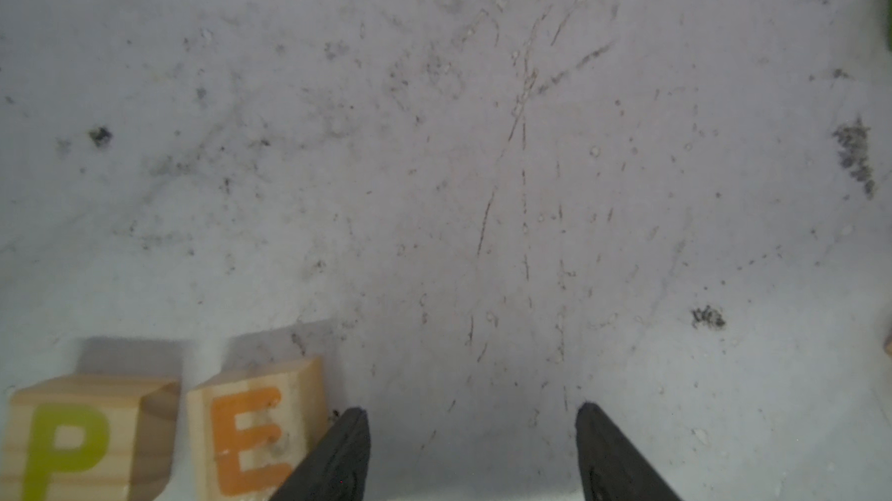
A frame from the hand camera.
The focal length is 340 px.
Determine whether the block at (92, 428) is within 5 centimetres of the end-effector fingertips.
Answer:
No.
